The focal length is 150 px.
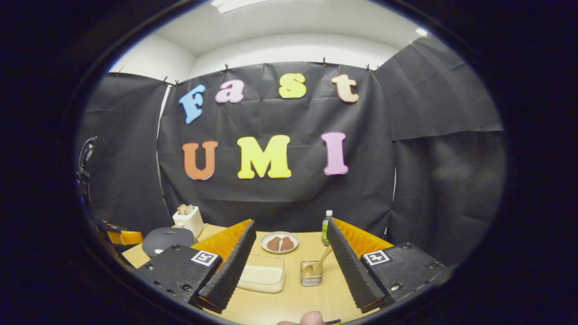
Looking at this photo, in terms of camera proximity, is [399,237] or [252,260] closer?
[252,260]

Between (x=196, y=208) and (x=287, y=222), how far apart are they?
61.0 cm

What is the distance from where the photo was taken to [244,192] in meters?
0.92

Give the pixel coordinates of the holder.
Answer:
(311, 275)

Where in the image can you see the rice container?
(262, 275)

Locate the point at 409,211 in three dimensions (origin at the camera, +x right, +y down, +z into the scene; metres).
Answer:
(0.780, 0.348, 0.659)

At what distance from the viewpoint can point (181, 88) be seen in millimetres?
845

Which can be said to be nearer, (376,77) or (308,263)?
(308,263)

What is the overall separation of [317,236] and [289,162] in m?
0.55

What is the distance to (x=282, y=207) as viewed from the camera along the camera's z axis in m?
0.92

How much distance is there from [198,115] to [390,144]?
1.45m

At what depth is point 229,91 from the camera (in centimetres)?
91.5

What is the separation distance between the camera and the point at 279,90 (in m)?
0.93

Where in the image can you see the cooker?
[165,237]

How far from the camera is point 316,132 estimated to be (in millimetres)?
929

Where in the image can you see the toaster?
(189,220)

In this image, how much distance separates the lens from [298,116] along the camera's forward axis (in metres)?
0.94

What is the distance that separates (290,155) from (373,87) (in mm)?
963

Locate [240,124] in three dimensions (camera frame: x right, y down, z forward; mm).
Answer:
(-347, -318, 929)

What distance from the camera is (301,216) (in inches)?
35.89
